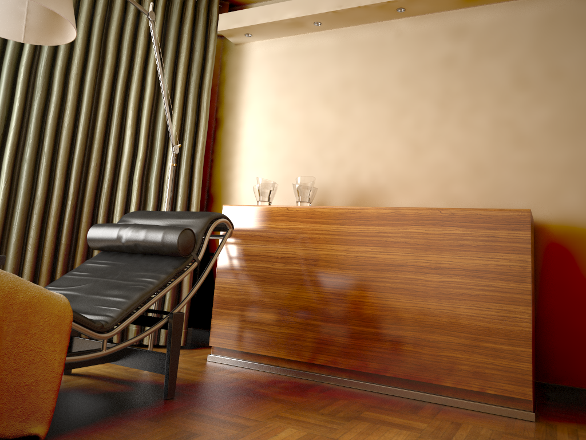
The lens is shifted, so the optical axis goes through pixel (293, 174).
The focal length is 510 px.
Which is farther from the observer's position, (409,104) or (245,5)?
(245,5)

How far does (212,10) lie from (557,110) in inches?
93.6

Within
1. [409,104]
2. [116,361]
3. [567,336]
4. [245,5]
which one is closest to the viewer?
[116,361]

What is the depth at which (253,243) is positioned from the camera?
2887 millimetres

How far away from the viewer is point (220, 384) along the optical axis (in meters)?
2.36

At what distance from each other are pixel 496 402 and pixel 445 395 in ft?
0.71

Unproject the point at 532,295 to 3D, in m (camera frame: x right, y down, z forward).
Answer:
(1.09, 0.55, 2.30)

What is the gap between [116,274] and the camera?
221cm

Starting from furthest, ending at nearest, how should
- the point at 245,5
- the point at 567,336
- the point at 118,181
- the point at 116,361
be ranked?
the point at 245,5 → the point at 118,181 → the point at 567,336 → the point at 116,361

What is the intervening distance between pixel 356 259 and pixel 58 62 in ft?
7.42

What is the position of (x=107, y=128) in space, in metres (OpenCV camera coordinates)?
(-1.25, -0.31, 3.40)

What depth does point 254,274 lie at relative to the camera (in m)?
2.84

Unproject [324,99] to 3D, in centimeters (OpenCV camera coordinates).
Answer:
(21, -50, 336)

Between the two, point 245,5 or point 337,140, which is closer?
point 337,140

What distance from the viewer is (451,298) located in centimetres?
235

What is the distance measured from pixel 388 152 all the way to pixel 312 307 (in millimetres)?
1055

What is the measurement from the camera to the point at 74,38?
206 cm

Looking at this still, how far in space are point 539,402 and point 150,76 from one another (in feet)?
9.76

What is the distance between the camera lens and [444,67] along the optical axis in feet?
9.96

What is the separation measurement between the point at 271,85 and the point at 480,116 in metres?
1.44

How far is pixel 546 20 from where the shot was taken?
2822 millimetres

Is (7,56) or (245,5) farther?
(245,5)

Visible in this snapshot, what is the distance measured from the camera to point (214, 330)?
9.49ft
